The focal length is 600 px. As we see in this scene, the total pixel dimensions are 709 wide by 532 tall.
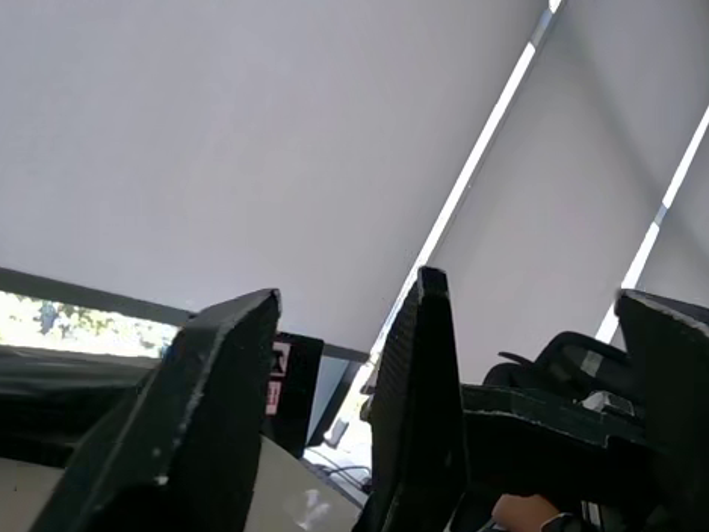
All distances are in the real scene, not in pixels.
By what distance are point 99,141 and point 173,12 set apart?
0.191m

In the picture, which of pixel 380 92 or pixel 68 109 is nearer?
pixel 68 109

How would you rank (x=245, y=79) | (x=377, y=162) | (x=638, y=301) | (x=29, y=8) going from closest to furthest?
1. (x=638, y=301)
2. (x=29, y=8)
3. (x=245, y=79)
4. (x=377, y=162)

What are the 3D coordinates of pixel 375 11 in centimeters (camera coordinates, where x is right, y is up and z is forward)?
(3.6, 42.7, 100.8)

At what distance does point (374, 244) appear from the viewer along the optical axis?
123.0 centimetres

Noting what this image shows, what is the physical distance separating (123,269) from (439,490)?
81.5cm

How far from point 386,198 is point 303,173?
21.8cm

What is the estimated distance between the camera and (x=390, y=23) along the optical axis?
3.401ft

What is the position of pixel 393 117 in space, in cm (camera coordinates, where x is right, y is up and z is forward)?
(7.4, 27.9, 112.6)

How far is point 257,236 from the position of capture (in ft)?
3.342

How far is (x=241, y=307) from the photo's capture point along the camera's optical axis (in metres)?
0.087

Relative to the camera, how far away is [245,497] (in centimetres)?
8.5

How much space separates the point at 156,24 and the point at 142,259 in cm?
31.0

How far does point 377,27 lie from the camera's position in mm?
1025

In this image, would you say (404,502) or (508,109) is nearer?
(404,502)

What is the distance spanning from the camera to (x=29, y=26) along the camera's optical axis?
0.686 m

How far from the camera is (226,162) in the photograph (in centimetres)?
92.8

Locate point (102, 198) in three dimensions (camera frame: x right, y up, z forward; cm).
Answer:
(-32.3, 8.7, 80.1)

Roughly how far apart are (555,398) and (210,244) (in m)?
0.862

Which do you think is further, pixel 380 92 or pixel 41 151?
pixel 380 92

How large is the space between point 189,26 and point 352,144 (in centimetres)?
36.0

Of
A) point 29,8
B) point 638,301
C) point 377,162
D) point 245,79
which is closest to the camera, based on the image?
point 638,301

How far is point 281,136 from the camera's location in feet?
3.220
